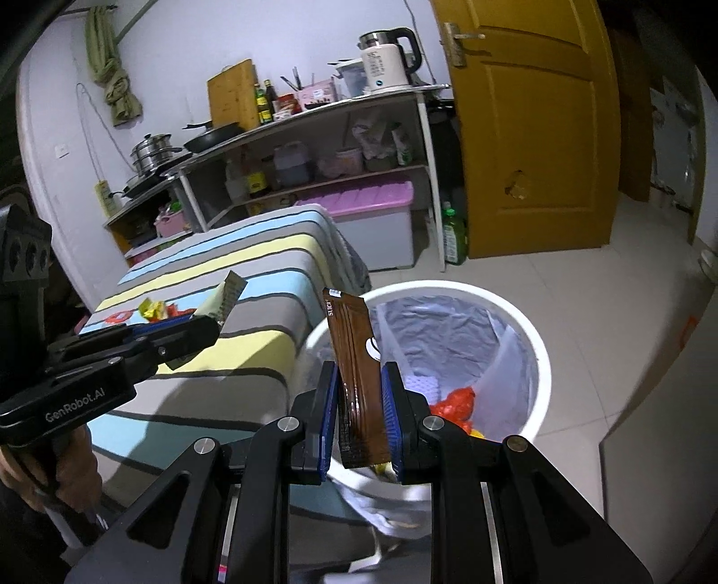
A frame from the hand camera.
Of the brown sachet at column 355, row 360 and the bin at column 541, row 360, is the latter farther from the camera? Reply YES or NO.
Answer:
YES
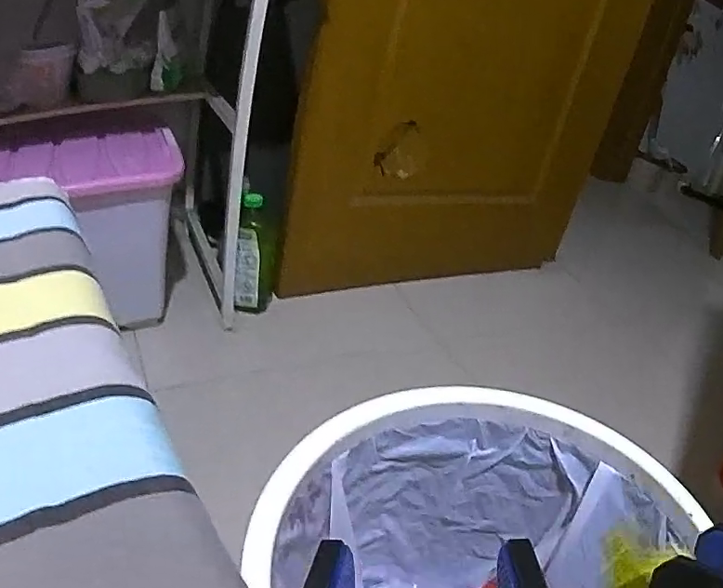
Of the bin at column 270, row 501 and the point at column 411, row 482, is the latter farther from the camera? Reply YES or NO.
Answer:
YES
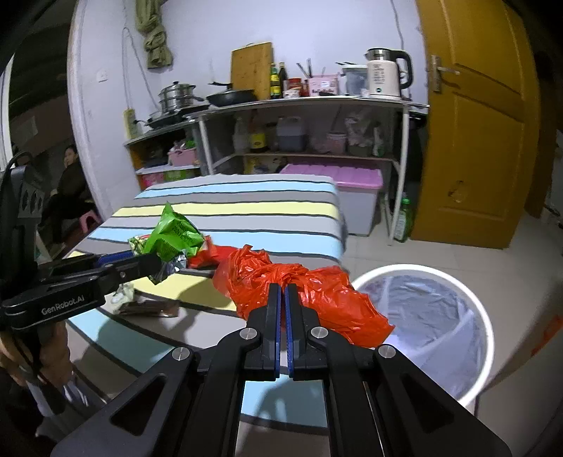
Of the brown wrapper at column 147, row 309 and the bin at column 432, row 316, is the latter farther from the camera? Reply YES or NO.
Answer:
YES
